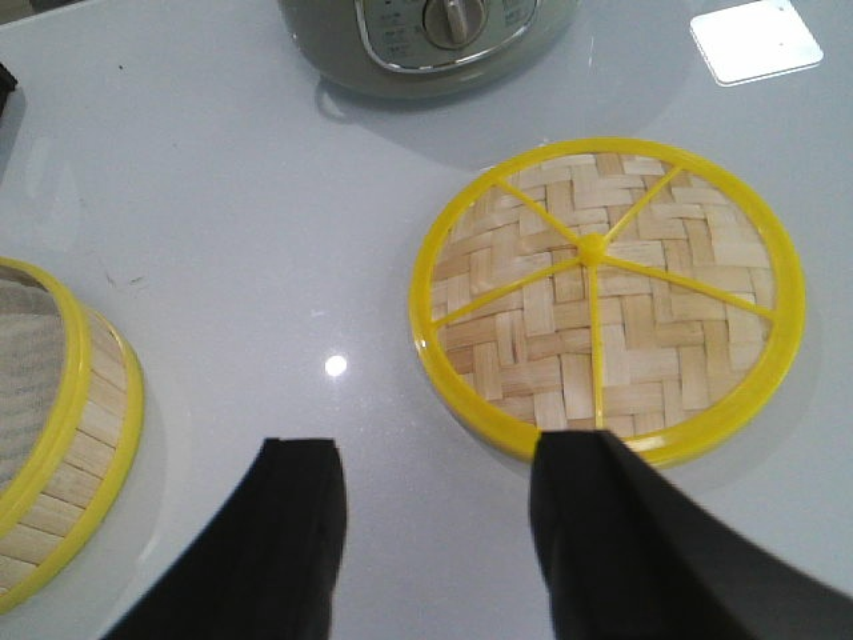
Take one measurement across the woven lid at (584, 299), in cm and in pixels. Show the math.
True size ≈ 21.7 cm
Edges: (409, 291), (805, 311)
Size in the image = √((805 − 409)² + (311 − 291)²) = 397 px
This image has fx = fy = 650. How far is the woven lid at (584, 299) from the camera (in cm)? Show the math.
Depth = focal length × true size ÷ size in the image = 650 × 21.7 ÷ 397 = 35.5 cm
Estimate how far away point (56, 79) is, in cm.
64.6
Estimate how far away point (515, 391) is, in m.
0.35
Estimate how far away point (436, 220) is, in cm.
43.3
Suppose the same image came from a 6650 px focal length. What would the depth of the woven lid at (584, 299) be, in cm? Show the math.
Depth = focal length × true size ÷ size in the image = 6650 × 21.7 ÷ 397 = 363.5 cm
